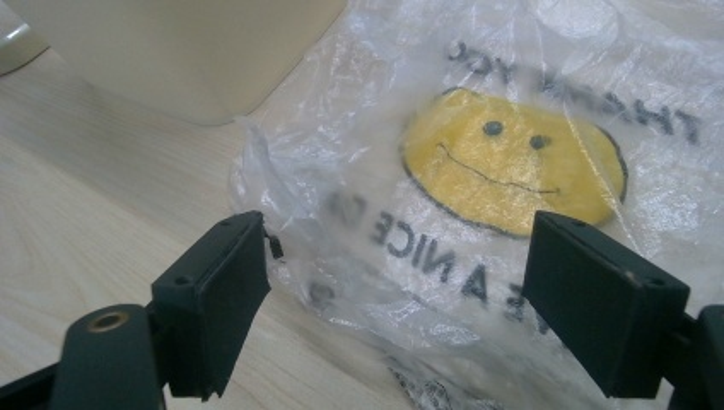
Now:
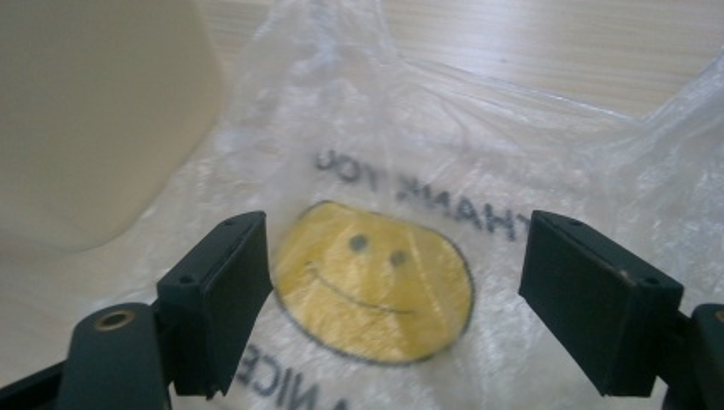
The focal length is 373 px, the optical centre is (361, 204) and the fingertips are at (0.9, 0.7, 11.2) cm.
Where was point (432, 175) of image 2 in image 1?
[573, 69]
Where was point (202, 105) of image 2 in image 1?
out of view
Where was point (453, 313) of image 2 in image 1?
[602, 195]
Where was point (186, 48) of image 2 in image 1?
out of view
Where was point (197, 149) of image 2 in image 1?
[331, 29]
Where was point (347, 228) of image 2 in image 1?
[480, 114]
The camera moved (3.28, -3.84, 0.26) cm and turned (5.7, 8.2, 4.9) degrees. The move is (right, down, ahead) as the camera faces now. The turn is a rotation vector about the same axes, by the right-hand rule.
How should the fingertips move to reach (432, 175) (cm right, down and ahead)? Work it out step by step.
In image 1: (573, 69)
Lens distortion: small
With the camera's turn undone = (573, 69) rotated by (-5.7, -8.2, -4.9) degrees = (493, 103)
Shift in y = 103 − 175 = -72 px
Pixels from centre = 103 − 204 = -101 px
Depth = (focal length × move down − pixels from centre × move ahead) ÷ shift = (373 × (-3.84) − (-101) × 0.26) ÷ (-72) = (-1432.32 − (-26.26)) ÷ (-72) = -1406.06 ÷ (-72) = 19.5 cm
Right of the camera = (x − centre x) × depth ÷ focal length = (432 − 361) × 19.5 ÷ 373 = 3.7 cm
Down from the camera = (y − centre y) × depth ÷ focal length = (175 − 204) × 19.5 ÷ 373 = -1.5 cm
Offset = (right, down, depth) − fingertips = (3.7, -1.5, 19.5) − (0.9, 0.7, 11.2) = (2.8, -2.2, 8.3) cm
If I closed now, would that point be between the fingertips? no
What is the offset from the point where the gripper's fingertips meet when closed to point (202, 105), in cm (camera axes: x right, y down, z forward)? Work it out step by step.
In image 1: out of view, so can't triangulate
Depth ≈ 22.3 cm
Right of the camera = (x − centre x) × depth ÷ focal length = (202 − 361) × 22.3 ÷ 373 = -9.5 cm
Down from the camera = (y − centre y) × depth ÷ focal length = (105 − 204) × 22.3 ÷ 373 = -5.9 cm
Offset = (right, down, depth) − fingertips = (-9.5, -5.9, 22.3) − (0.9, 0.7, 11.2) = (-10.4, -6.6, 11.1) cm
If I closed now, would that point be between the fingertips? no
